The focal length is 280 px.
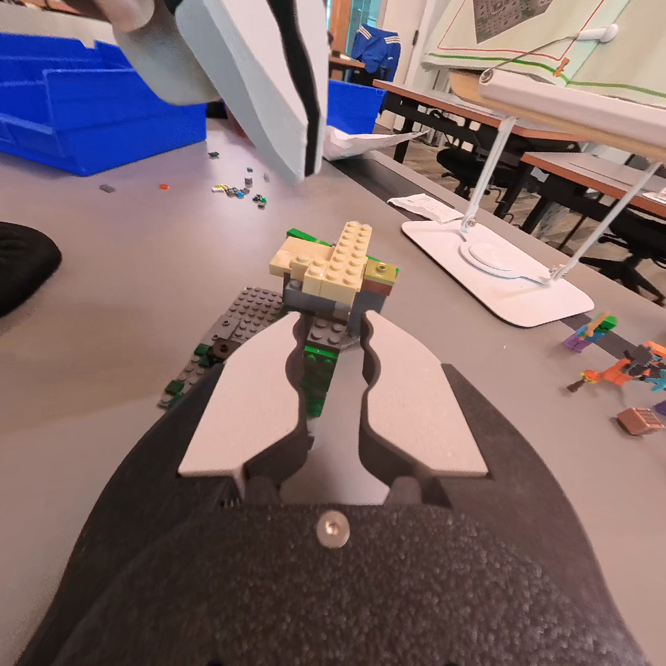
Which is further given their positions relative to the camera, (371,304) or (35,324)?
(35,324)

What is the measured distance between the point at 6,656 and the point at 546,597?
175 mm

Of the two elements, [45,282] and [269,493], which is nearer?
[269,493]

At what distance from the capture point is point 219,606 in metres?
0.04

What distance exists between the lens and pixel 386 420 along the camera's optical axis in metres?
0.07

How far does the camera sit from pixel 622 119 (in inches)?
8.80

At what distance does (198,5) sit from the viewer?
0.07 meters

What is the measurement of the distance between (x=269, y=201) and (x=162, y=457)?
1.309ft

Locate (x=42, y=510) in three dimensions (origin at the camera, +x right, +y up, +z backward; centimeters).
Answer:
(-13.3, -8.1, -12.8)

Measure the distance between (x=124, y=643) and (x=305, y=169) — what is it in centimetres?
14.0

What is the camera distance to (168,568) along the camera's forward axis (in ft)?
0.15

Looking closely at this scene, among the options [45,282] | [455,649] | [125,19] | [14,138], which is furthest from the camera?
[14,138]

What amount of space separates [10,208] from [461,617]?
45.2cm

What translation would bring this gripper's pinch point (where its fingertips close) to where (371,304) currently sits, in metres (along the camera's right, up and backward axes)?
(0.022, 0.008, -0.020)

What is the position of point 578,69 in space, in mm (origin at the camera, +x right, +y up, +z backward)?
(218, 234, -248)

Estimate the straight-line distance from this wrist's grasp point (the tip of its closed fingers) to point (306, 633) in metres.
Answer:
0.12

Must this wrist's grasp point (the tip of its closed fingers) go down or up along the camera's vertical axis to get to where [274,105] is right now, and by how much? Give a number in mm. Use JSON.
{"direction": "up", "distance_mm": 66}

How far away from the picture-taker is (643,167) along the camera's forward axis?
3371 mm

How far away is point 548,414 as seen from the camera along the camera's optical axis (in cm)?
21.6

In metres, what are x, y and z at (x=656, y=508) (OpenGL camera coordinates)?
(0.206, -0.112, -0.178)

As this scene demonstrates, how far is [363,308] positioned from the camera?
0.17m

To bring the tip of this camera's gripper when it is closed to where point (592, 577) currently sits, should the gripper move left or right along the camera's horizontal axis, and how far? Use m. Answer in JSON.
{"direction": "right", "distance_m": 0.044}

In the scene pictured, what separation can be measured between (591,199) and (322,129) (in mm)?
1701

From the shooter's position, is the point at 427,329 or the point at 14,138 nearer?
the point at 427,329

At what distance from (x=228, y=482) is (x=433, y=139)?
18.318 feet

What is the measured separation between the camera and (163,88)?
103 millimetres

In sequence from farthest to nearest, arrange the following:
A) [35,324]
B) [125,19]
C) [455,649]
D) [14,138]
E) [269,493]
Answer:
[14,138], [35,324], [125,19], [269,493], [455,649]
